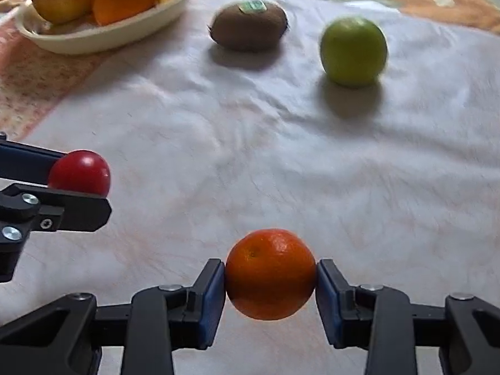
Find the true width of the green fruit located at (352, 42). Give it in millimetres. 49
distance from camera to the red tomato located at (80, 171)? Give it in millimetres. 180
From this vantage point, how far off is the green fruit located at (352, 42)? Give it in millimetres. 284
